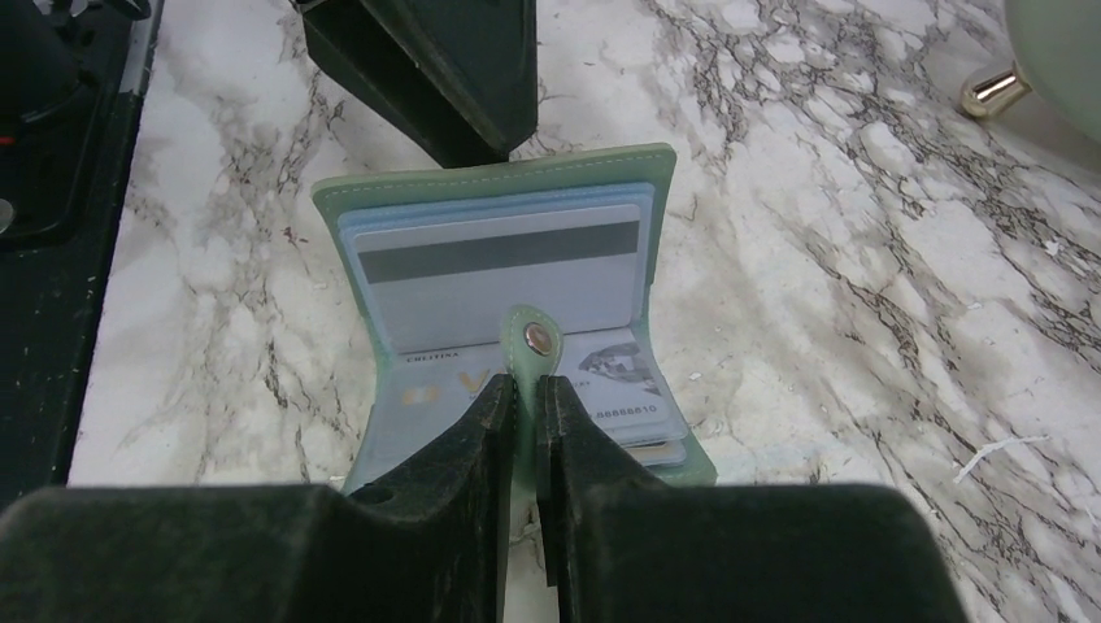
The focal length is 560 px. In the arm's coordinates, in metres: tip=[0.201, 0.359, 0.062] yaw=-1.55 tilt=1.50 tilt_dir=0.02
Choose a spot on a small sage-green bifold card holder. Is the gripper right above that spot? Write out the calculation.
Small sage-green bifold card holder: pixel (521, 239)
Going straight down, the gripper lands at: (528, 384)
Error right in the picture ≈ -0.002 m
Error up in the picture ≈ 0.037 m
Picture right, in the arm's axes = (cos(yaw), sin(yaw)) = (cos(-1.55), sin(-1.55)) = (0.021, -1.000)
Picture up, in the arm's axes = (-sin(yaw), cos(yaw)) = (1.000, 0.021)
Move = error right × picture right + error up × picture up = -0.002 × (0.021, -1.000) + 0.037 × (1.000, 0.021) = (0.037, 0.003) m
Target = tip + move = (0.201, 0.359) + (0.037, 0.003) = (0.238, 0.362) m
Distance to move = √(0.037² + 0.003²) = 0.037 m
Lined up (within 0.02 m)? 0.037 ≥ 0.02, so no
